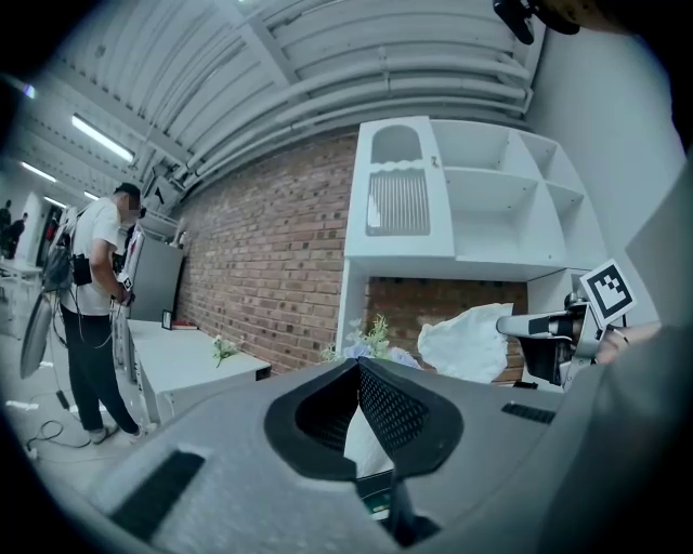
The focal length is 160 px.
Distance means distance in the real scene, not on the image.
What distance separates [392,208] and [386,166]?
172mm

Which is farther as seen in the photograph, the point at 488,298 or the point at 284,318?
the point at 284,318

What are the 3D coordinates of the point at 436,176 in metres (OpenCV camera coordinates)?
(0.262, -0.304, 0.416)

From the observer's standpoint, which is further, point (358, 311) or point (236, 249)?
point (236, 249)

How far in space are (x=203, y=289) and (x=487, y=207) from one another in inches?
79.66

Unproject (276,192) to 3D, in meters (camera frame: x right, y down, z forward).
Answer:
(-0.547, -0.637, 1.083)

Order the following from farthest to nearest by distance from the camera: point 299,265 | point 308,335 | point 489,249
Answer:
1. point 299,265
2. point 308,335
3. point 489,249

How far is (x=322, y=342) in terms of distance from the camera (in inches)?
29.69

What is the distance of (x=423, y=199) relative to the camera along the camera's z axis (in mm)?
423

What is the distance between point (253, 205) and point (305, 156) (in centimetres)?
56.5

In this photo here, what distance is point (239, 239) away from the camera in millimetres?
1102

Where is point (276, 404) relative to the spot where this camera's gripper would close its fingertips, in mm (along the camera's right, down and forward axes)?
(-38, -1, -55)

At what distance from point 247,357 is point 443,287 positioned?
1108 millimetres

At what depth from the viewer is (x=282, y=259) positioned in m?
0.93

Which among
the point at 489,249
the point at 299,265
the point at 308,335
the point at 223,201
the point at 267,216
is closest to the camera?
the point at 489,249

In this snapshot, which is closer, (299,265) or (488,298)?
(488,298)

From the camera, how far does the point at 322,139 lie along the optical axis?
109.6cm

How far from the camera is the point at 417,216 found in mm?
421

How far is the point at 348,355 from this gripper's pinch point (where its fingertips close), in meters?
0.13

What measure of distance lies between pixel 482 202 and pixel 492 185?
10.6 centimetres

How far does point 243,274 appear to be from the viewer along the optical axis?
1011mm

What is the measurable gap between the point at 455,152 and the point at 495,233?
42.9 cm

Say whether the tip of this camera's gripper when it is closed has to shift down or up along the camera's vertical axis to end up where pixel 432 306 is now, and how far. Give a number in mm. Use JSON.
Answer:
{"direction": "down", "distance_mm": 71}

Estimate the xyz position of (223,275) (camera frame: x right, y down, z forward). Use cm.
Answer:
(-97.9, -1.4, 108.6)

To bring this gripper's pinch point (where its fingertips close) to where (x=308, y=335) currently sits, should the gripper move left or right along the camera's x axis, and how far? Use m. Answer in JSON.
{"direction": "left", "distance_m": 0.218}

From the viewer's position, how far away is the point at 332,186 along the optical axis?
92.8 centimetres

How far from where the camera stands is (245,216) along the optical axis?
114.2 cm
